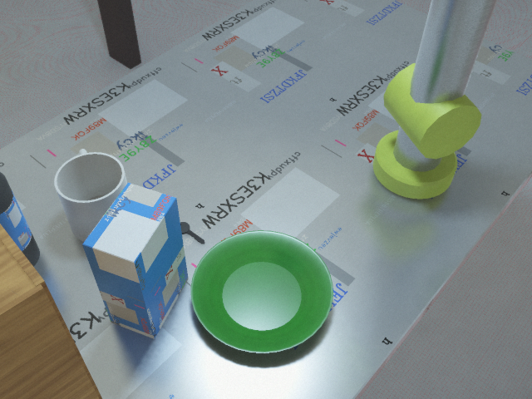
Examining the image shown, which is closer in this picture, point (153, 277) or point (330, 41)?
point (153, 277)

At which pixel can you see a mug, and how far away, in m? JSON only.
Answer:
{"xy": [88, 185], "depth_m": 0.812}

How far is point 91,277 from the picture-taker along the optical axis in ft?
2.459

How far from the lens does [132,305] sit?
64.7 centimetres

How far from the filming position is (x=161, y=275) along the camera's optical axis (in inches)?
25.76

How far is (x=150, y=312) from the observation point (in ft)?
2.152

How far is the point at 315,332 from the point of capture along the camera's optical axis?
681 millimetres

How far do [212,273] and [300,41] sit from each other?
549mm

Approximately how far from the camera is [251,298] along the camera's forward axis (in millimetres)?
730

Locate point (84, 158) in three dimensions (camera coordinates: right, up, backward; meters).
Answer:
(-0.242, 0.055, -0.775)

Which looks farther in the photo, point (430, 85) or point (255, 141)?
point (255, 141)

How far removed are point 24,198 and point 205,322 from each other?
1.133 ft

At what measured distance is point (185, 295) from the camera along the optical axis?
0.735 meters

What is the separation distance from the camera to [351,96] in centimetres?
99.8

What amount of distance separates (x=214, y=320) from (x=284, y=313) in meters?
0.087

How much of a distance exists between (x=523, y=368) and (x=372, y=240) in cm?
85.4

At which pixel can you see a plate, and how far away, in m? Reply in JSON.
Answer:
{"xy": [262, 291], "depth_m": 0.737}

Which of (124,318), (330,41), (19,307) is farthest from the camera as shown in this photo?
(330,41)

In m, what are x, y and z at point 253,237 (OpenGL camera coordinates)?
(-0.016, -0.050, -0.773)
